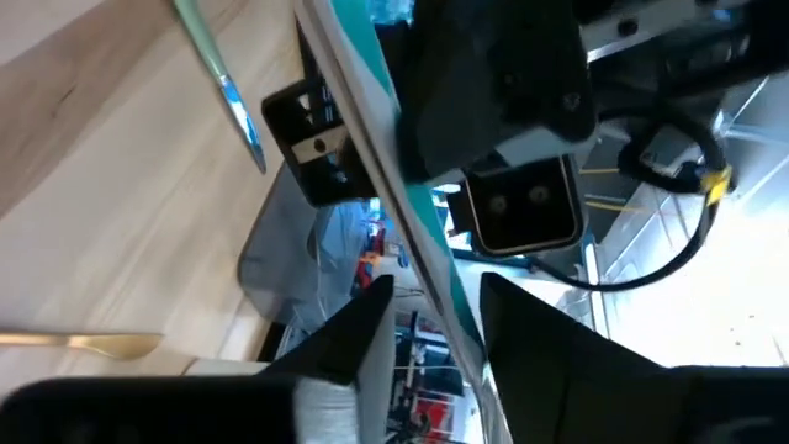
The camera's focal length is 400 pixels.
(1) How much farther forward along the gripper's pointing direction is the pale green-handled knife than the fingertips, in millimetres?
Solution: 214
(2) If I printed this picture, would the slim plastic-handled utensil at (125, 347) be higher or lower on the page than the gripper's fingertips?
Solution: lower
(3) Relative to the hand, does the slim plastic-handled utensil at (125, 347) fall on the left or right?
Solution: left
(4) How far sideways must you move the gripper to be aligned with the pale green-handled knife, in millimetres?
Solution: left by 145
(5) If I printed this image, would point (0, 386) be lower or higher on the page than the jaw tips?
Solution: lower
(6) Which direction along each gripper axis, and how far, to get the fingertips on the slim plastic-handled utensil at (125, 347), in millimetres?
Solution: left by 178, then down by 98, then forward by 100
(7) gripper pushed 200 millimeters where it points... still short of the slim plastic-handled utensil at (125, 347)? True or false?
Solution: false
